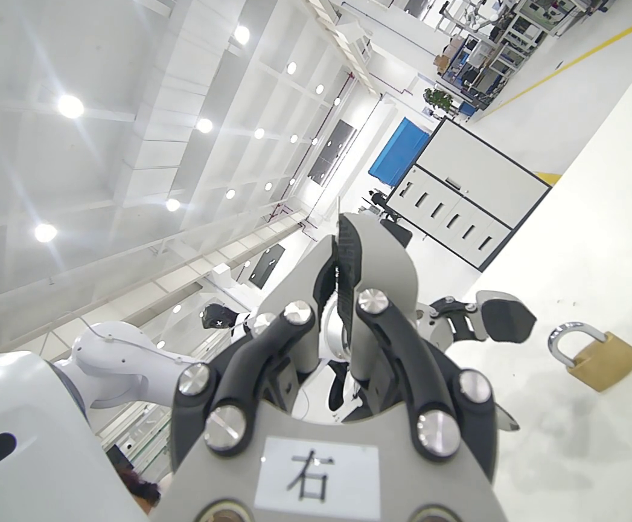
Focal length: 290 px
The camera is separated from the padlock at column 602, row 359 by 22.0 cm.
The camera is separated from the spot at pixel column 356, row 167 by 678.9 cm.
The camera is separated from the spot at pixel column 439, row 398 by 7.8 cm.
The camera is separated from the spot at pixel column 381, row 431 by 7.4 cm.
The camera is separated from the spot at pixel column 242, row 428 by 7.3 cm.
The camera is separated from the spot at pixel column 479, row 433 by 7.6 cm.
